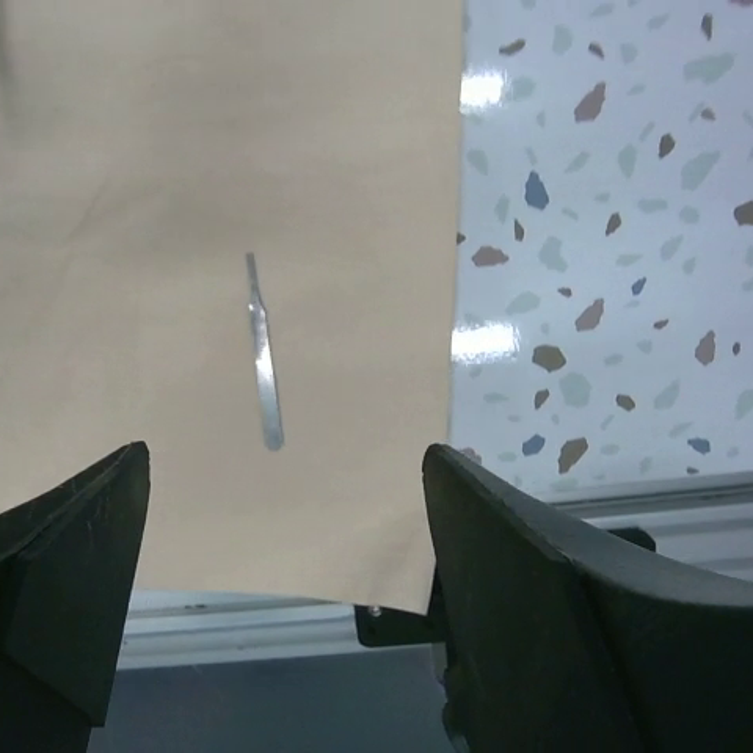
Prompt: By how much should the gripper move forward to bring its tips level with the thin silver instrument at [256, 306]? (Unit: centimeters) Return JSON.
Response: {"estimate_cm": 19.5}

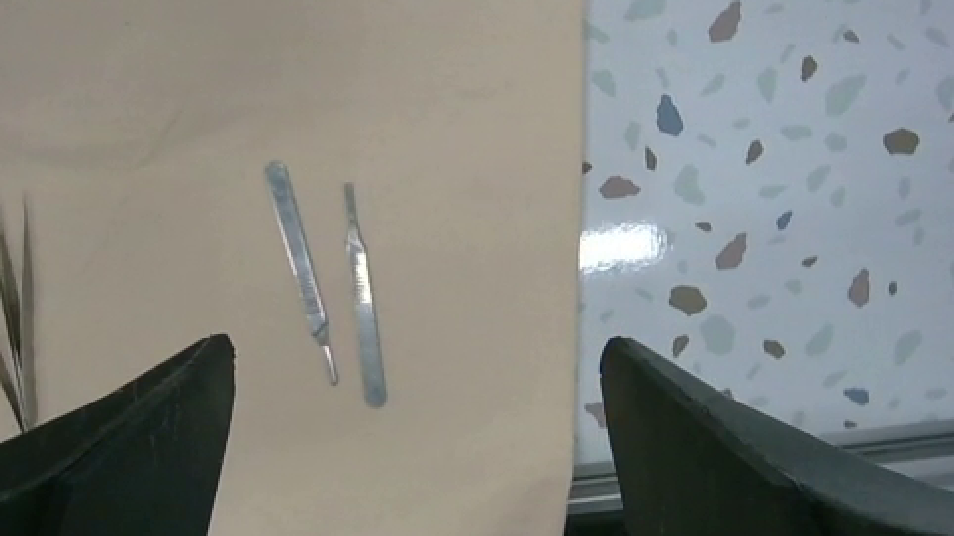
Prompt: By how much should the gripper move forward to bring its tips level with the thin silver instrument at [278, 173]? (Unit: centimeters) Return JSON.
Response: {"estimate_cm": 21.1}

